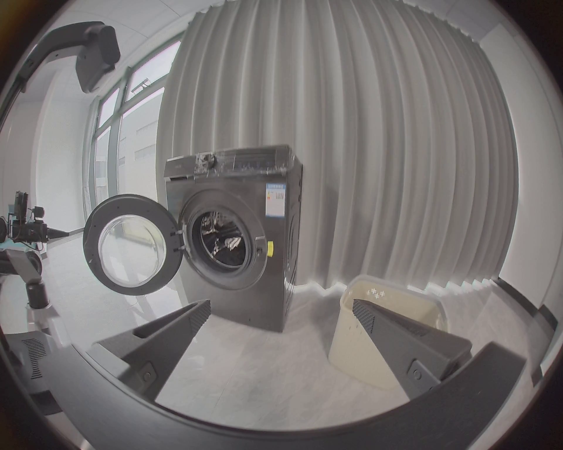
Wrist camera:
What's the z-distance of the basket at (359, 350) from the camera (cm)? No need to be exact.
39 cm
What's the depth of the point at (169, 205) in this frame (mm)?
624 mm
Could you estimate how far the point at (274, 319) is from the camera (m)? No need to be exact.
0.63 m
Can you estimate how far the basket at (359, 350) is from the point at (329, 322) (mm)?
352 mm
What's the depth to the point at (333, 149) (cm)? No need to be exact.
81 cm
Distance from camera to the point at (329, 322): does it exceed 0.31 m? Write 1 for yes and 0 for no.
1
